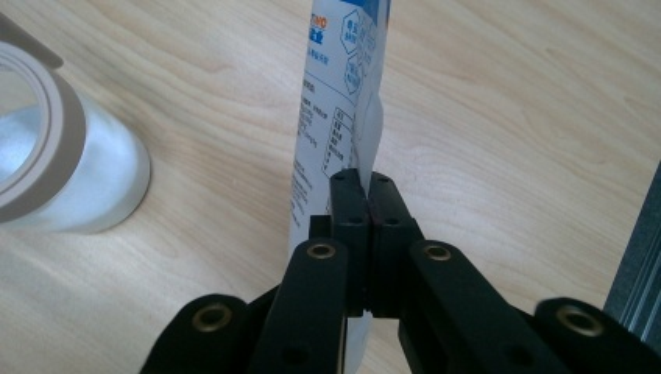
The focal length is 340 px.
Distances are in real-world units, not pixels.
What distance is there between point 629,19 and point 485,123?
17.1 cm

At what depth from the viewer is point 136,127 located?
0.235 m

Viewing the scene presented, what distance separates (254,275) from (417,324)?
0.561 ft

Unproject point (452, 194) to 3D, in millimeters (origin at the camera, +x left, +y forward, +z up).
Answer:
(-90, 248, -5)

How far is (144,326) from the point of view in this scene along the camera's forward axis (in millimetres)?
213

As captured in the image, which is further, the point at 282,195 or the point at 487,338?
the point at 282,195

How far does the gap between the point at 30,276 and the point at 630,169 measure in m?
0.436

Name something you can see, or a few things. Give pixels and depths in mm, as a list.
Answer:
- jar (63,156): 143 mm
- packet (339,102): 128 mm

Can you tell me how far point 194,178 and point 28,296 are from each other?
12.3 cm

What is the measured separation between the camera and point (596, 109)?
0.272 meters

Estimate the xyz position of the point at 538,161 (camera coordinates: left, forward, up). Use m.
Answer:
(-0.161, 0.259, 0.020)

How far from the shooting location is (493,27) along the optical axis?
277 millimetres

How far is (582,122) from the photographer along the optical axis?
269 mm

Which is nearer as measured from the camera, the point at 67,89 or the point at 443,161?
the point at 67,89

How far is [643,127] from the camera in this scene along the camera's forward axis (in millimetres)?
274

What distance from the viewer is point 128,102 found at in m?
0.238

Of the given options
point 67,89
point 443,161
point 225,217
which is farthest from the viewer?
point 443,161

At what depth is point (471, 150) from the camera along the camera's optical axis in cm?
25.6
